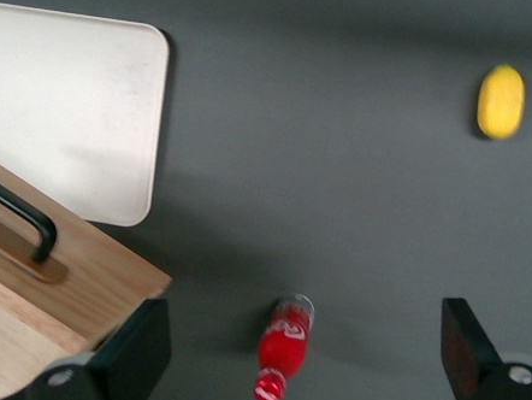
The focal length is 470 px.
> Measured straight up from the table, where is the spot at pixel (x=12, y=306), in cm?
31.9 centimeters
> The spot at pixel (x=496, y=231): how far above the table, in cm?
0.0 centimeters
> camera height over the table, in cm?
60.5 centimeters
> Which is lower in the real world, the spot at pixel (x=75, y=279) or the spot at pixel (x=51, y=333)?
the spot at pixel (x=75, y=279)
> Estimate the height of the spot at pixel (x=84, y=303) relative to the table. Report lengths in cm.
29.1 centimeters
